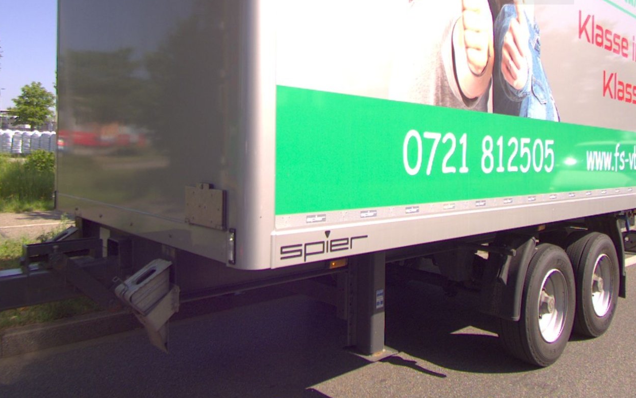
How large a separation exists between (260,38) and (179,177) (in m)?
0.83

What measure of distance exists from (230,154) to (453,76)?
4.46 ft

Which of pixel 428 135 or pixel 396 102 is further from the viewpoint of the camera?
pixel 428 135

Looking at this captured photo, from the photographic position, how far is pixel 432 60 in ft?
8.42

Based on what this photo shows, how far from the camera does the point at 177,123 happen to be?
92.1 inches

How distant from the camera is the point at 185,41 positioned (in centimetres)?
223

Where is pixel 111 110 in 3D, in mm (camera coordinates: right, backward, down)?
(-1273, -2977, -523)

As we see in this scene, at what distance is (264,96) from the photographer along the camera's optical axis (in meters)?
1.93

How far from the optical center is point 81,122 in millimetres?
3409

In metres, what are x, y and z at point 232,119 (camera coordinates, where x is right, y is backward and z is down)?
(-0.35, -2.00, -0.31)

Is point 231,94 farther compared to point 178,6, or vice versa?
point 178,6

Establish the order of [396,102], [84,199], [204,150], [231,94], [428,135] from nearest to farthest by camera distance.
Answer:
1. [231,94]
2. [204,150]
3. [396,102]
4. [428,135]
5. [84,199]

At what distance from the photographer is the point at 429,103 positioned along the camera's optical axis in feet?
8.46

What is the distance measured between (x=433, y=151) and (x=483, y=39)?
2.54ft

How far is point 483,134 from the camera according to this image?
9.57 feet

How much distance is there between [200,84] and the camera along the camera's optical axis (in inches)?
86.8

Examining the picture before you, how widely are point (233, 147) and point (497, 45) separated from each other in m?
1.77

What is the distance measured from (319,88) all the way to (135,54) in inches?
50.0

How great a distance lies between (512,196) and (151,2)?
91.6 inches

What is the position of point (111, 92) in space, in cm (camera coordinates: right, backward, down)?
(-127, -297, -63)

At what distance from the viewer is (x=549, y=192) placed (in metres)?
3.59

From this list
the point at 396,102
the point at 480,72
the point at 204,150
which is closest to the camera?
the point at 204,150

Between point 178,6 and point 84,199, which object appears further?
point 84,199
